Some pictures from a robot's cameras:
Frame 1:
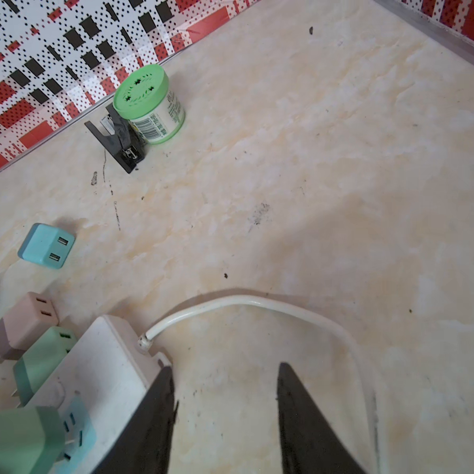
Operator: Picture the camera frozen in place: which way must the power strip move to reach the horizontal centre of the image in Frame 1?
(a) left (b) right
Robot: b
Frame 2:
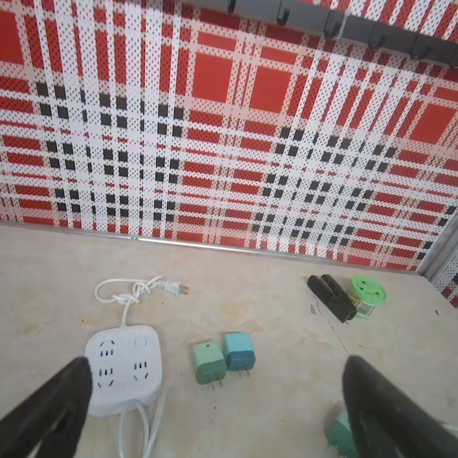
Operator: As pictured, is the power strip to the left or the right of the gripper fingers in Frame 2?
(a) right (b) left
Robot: b
